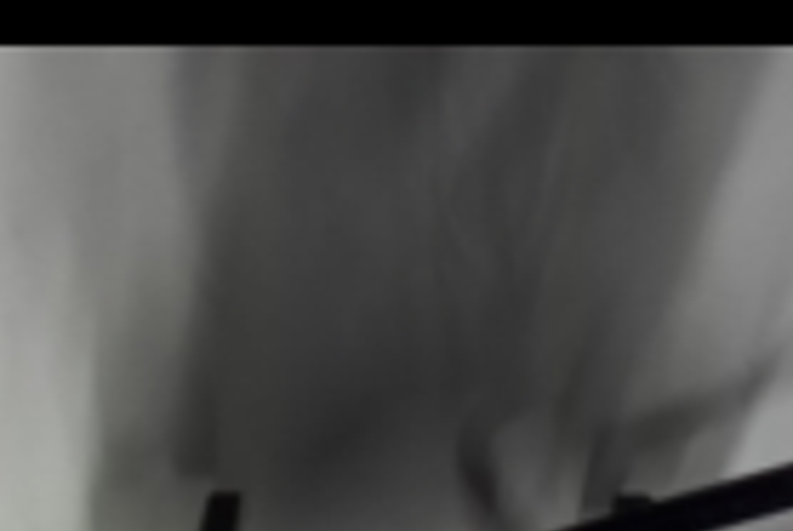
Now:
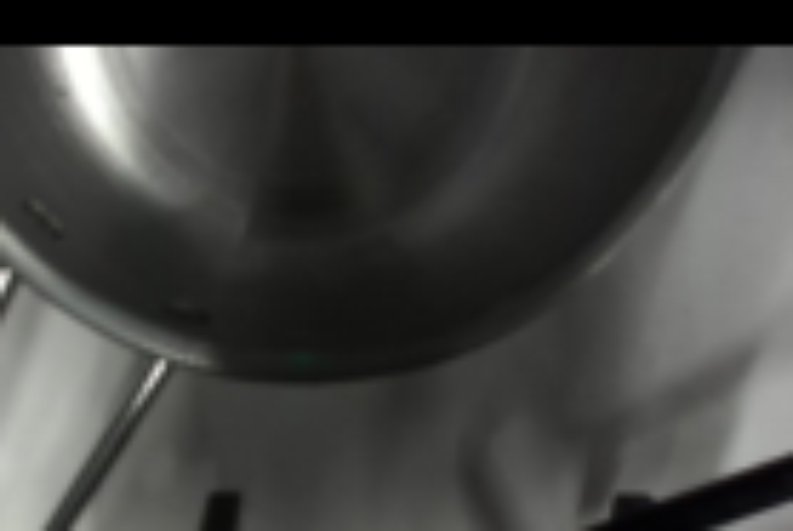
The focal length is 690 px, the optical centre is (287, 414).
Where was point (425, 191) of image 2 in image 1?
out of view
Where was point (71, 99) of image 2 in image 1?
out of view
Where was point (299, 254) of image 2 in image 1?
out of view
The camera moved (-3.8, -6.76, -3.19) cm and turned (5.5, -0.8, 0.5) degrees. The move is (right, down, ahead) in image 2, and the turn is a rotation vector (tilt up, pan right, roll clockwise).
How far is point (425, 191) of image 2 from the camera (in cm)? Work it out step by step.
Same point in image 1: out of view, so can't triangulate
Depth by eye ~ 14.8 cm
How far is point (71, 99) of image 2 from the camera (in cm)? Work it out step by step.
Same point in image 1: out of view, so can't triangulate
Depth by eye ~ 13.7 cm
